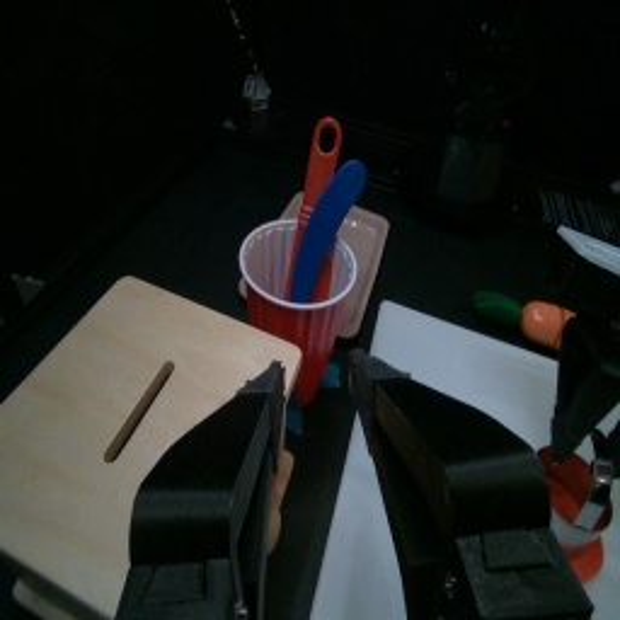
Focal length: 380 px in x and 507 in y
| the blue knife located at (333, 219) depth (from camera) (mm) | 332 |
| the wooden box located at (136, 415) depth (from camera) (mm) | 219 |
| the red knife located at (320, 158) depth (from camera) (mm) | 337 |
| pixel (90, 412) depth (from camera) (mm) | 218 |
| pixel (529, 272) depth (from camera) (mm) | 528 |
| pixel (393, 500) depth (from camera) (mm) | 110 |
